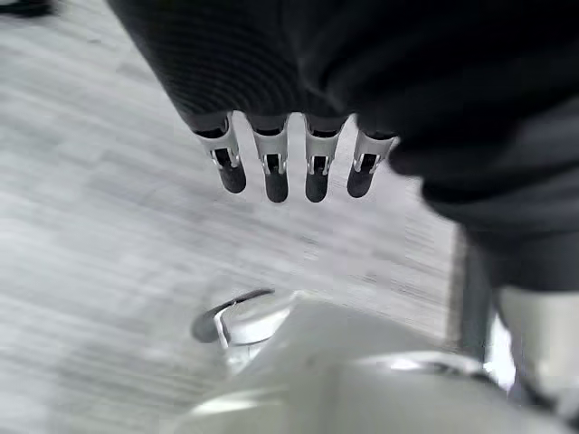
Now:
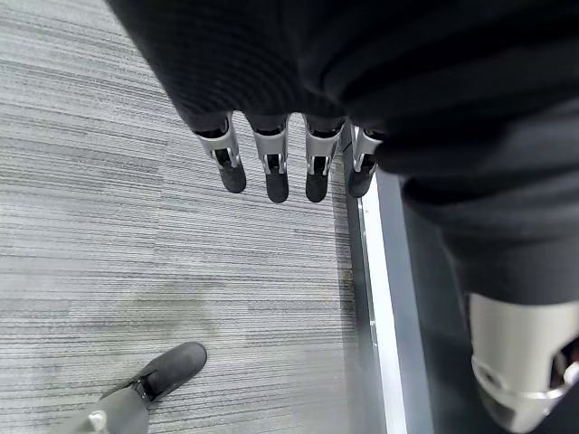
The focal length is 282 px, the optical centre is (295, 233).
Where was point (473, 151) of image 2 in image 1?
on the gripper
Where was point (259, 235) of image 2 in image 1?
[393, 186]
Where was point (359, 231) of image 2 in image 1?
hidden
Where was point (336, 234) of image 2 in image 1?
hidden
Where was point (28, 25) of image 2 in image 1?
out of view
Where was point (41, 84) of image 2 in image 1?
hidden
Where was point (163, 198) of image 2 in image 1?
hidden
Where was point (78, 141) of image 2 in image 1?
hidden
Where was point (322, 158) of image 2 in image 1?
on the gripper
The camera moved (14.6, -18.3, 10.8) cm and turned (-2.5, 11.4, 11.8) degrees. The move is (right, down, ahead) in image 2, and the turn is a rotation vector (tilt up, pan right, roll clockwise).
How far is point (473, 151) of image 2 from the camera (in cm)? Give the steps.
In image 1: it moves with the camera, so can't triangulate
Depth ≈ 5.5 cm
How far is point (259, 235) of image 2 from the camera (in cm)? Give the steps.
In image 1: (393, 186)
Lens distortion: small
Corrected for the turn = (393, 186) rotated by (2.5, -11.4, -11.8) degrees = (322, 163)
Disparity in y = 163 - 235 = -72 px
Pixels from centre = 163 - 233 = -70 px
Depth = (focal length * move down - pixels from centre * move ahead) / disparity = (282 * (-18.3) - (-70) * 10.8) / (-72) = (-5160.6 - (-756)) / (-72) = -4404.6 / (-72) = 61.2 cm
